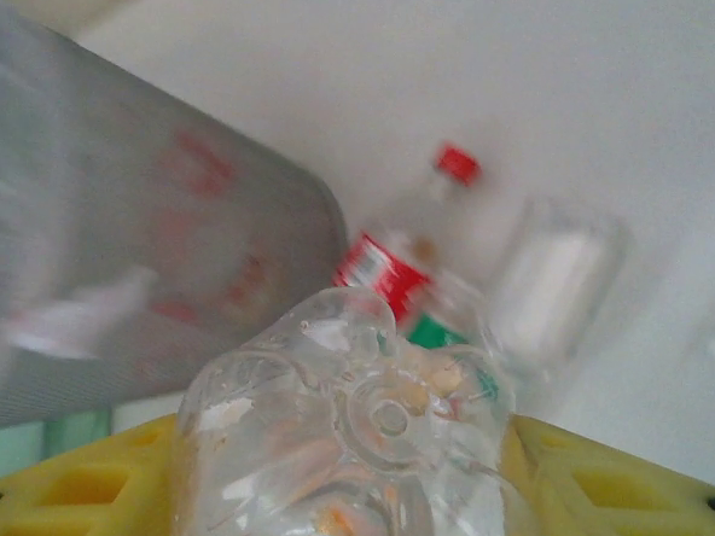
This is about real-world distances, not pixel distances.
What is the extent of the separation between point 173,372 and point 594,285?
268 millimetres

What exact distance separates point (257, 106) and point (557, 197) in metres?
0.323

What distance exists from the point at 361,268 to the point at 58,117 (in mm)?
197

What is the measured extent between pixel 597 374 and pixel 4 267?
315 millimetres

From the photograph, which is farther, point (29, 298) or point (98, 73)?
point (98, 73)

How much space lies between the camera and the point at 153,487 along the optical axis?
2.68 inches

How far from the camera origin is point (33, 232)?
0.177 meters

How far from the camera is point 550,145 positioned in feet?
1.084

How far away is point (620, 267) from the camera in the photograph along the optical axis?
0.978 feet

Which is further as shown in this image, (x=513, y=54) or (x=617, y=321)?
(x=513, y=54)

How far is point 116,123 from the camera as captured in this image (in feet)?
0.748

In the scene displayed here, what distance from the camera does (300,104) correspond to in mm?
467

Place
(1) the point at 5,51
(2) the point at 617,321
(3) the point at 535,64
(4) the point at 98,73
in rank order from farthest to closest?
(3) the point at 535,64
(2) the point at 617,321
(4) the point at 98,73
(1) the point at 5,51

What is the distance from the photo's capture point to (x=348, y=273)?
1.101ft

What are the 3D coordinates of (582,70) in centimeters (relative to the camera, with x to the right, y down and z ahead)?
(15.2, -13.4, 32.4)

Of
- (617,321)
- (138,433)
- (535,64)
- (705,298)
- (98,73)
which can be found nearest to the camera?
(138,433)

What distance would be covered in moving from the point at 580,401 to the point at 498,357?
2.29 inches

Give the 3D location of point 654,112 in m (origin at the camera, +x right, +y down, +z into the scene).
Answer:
(0.184, -0.096, 0.298)

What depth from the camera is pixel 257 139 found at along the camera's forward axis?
1.623 ft

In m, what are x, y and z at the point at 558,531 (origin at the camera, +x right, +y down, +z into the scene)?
(0.029, 0.038, 0.067)

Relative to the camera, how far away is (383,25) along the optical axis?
42.1 centimetres

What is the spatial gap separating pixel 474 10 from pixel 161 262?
0.307 m
